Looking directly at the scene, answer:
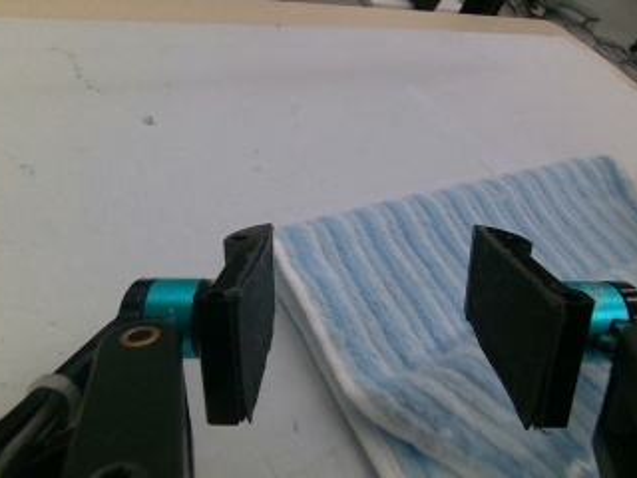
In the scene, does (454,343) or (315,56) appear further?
(315,56)

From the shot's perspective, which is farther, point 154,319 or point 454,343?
point 454,343

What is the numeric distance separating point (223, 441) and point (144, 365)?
0.087 metres

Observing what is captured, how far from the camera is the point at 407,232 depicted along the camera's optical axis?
212mm

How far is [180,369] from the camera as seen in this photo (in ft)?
0.202

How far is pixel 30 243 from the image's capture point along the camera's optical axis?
0.159 metres

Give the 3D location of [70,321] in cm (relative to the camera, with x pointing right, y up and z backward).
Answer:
(-8.3, -2.8, -14.6)

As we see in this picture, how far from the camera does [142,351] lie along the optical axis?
0.065m

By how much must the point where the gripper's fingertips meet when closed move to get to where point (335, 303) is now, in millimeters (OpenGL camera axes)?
(-6, -19, -63)

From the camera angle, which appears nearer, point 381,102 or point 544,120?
point 381,102

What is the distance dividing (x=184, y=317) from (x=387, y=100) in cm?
25.4

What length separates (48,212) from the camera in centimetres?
16.9

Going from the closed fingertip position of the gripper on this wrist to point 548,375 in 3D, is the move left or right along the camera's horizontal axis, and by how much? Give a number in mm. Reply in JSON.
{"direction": "right", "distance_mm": 25}

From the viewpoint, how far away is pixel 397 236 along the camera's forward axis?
0.684ft

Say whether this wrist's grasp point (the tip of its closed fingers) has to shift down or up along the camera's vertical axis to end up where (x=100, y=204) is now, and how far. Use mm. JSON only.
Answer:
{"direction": "up", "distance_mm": 22}

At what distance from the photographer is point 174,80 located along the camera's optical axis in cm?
24.3

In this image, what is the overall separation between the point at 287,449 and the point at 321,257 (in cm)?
7.8

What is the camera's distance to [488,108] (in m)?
0.333

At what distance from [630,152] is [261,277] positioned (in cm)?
39.9

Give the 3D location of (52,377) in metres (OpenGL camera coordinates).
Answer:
(-0.040, -0.021, -0.066)

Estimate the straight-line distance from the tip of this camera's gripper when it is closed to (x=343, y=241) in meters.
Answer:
0.084

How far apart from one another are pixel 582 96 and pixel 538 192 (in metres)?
0.216

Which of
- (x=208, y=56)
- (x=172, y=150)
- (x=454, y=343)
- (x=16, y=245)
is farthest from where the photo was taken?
(x=208, y=56)

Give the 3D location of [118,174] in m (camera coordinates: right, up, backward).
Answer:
(-0.087, 0.028, -0.190)

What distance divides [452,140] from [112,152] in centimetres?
20.7

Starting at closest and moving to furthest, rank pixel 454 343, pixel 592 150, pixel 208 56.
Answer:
pixel 454 343
pixel 208 56
pixel 592 150

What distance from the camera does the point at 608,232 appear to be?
266mm
